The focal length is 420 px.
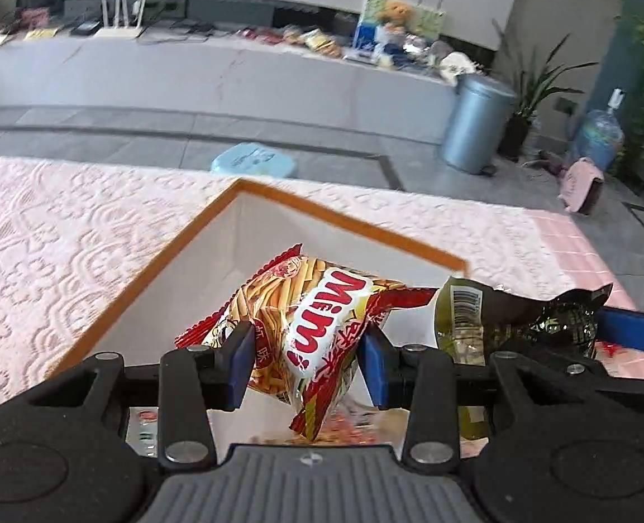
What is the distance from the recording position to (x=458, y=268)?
12.94 inches

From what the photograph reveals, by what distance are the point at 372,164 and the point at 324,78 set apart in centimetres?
40.5

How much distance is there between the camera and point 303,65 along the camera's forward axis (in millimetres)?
1506

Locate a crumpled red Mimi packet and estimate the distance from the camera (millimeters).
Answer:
(309, 334), 134 millimeters

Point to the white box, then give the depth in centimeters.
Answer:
[175,283], 30.0 centimeters

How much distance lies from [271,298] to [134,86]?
1.659 metres

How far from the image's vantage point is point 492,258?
545 mm

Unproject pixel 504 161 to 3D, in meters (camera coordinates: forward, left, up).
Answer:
(1.885, -0.907, 0.485)

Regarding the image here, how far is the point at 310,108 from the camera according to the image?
64.38 inches

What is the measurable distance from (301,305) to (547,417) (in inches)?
3.59

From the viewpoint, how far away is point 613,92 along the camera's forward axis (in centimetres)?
193.7

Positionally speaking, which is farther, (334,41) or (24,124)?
(334,41)

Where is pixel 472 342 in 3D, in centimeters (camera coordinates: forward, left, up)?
(17.2, -6.5, -3.6)

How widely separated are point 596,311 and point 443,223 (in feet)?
1.411

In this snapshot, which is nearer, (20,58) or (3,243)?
(3,243)

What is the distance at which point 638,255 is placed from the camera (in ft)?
4.971

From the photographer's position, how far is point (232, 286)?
0.406m

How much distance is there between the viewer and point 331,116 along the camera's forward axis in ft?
5.501

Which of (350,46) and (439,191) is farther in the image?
(350,46)
